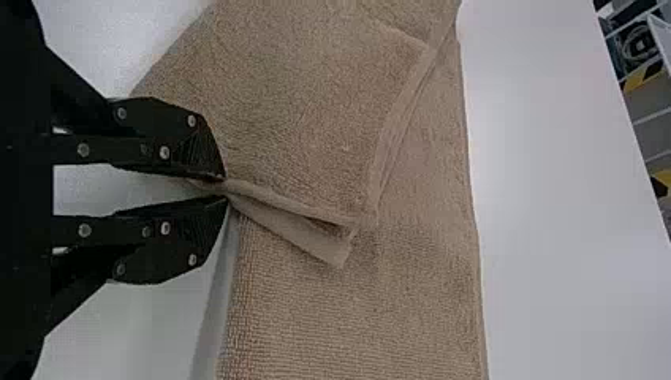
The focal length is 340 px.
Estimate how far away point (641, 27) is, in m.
2.05
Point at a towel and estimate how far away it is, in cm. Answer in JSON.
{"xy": [299, 73], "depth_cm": 24.4}
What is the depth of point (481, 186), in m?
0.29
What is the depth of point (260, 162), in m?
0.21
